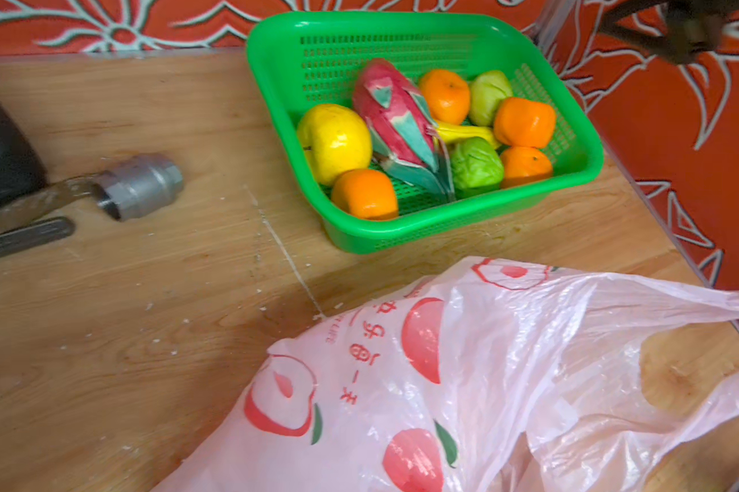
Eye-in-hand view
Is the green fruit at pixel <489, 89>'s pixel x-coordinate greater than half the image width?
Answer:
yes
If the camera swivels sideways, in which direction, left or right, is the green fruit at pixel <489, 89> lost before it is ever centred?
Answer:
left
